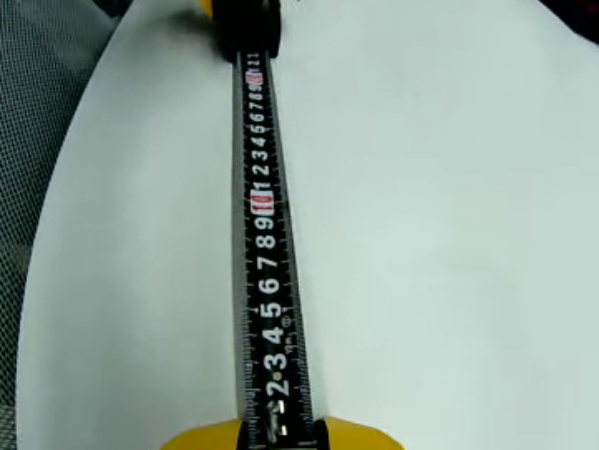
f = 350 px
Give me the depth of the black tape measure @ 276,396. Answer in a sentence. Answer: The camera sees the black tape measure @ 276,396 at a depth of 11.8 centimeters.
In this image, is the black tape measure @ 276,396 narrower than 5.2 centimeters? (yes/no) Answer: Yes
